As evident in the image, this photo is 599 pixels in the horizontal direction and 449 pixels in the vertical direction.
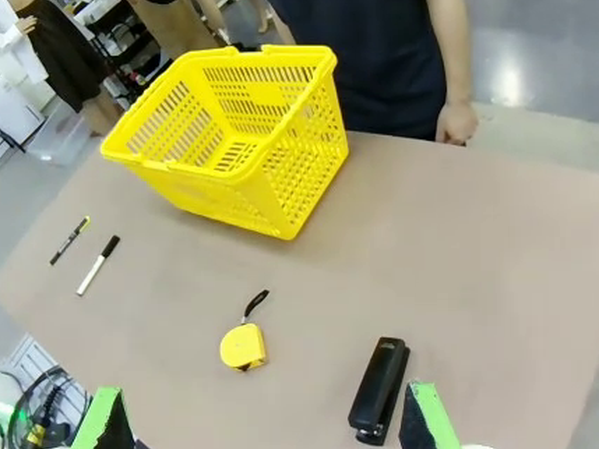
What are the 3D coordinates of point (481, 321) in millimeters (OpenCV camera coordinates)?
(214, 112, 563)

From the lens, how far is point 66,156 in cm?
335.3

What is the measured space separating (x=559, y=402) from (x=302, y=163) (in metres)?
0.45

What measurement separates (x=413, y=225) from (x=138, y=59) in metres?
3.02

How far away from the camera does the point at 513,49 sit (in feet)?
7.18

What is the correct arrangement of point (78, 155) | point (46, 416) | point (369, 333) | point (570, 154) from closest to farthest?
1. point (369, 333)
2. point (46, 416)
3. point (570, 154)
4. point (78, 155)

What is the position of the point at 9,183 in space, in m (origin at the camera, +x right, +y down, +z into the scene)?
(-2.268, -0.338, 3.517)

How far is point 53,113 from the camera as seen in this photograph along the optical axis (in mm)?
3776

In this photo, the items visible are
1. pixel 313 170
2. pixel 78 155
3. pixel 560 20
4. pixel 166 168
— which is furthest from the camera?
pixel 78 155

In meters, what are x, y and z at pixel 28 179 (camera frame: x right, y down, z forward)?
(-2.012, -0.351, 3.400)

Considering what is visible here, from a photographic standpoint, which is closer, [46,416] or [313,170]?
[313,170]

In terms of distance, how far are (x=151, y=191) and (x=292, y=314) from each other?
466mm

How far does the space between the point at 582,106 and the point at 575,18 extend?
68.7 cm

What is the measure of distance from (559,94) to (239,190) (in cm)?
181.2

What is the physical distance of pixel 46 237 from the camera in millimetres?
1059

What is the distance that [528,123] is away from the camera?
1.88m

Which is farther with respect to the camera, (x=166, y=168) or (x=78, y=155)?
(x=78, y=155)

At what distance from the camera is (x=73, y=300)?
884 mm

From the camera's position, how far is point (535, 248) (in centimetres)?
58.9

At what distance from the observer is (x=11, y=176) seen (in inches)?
141.47

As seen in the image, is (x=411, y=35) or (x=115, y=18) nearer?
(x=411, y=35)

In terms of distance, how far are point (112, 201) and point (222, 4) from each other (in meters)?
3.28

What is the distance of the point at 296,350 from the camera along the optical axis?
0.64 meters
